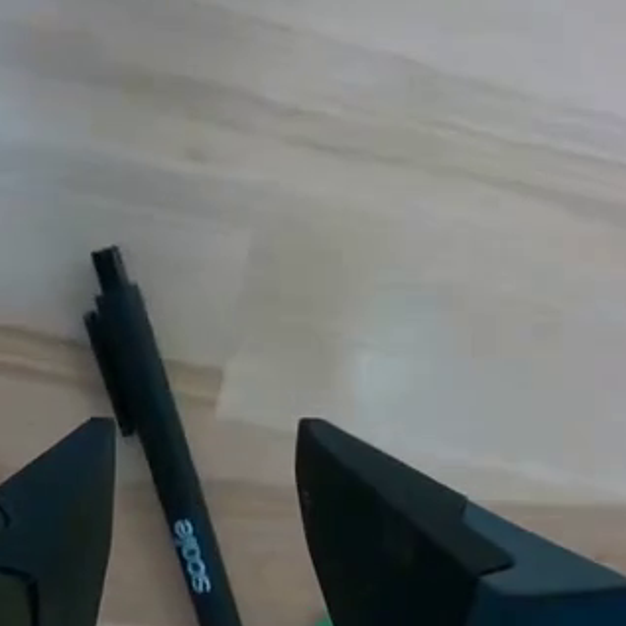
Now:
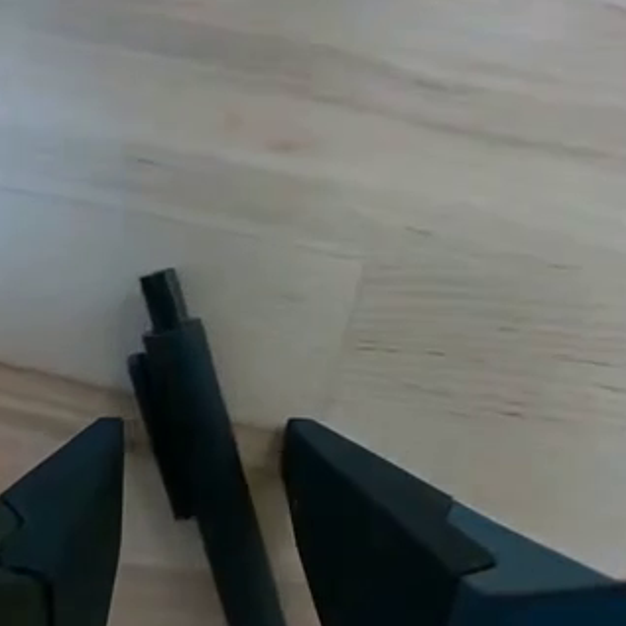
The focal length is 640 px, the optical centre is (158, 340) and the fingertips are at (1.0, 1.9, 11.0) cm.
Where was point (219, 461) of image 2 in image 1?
[156, 394]
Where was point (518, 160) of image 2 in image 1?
[356, 167]
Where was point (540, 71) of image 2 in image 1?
[366, 105]
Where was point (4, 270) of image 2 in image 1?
out of view
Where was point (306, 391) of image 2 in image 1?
[215, 334]
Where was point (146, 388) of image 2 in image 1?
[98, 339]
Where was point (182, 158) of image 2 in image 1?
[118, 162]
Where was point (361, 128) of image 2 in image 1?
[248, 144]
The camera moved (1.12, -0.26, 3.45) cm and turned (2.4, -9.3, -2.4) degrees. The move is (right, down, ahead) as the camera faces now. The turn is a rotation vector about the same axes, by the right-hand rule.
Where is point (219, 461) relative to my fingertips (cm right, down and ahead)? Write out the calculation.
Match in image 1: (156, 394)
Lens distortion: small
Without the rotation = (156, 394) rotated by (-2.4, 9.3, 2.4) degrees = (258, 424)
Parallax in x = 258 - 219 = 39 px
Pixels from centre = 258 - 158 = 100 px
Depth = (focal length * move right - pixels from centre * move ahead) / parallax = (640 * 1.12 - 100 * 3.45) / 39 = (716.8 - 345) / 39 = 371.8 / 39 = 9.5 cm
Right of the camera = (x - centre x) * depth / focal length = (219 - 158) * 9.5 / 640 = 0.9 cm
Down from the camera = (y - centre y) * depth / focal length = (461 - 340) * 9.5 / 640 = 1.8 cm
Offset = (right, down, depth) - fingertips = (0.9, 1.8, 9.5) - (1.0, 1.9, 11.0) = (-0.1, -0.1, -1.5) cm
Would the fingertips close on that exact spot? yes
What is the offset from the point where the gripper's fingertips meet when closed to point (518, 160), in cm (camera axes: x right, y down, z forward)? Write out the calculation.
Match in image 1: (356, 167)
Lens distortion: small
Without the rotation = (356, 167) rotated by (-2.4, 9.3, 2.4) degrees = (481, 196)
Parallax in x = 481 - 518 = -37 px
Pixels from centre = 481 - 158 = 323 px
Depth = (focal length * move right - pixels from centre * move ahead) / parallax = (640 * 1.12 - 323 * 3.45) / (-37) = (716.8 - 1114.35) / (-37) = -397.55 / (-37) = 10.7 cm
Right of the camera = (x - centre x) * depth / focal length = (518 - 158) * 10.7 / 640 = 6.0 cm
Down from the camera = (y - centre y) * depth / focal length = (160 - 340) * 10.7 / 640 = -3.0 cm
Offset = (right, down, depth) - fingertips = (6.0, -3.0, 10.7) - (1.0, 1.9, 11.0) = (5.0, -4.9, -0.3) cm
Would the fingertips close on that exact spot? no
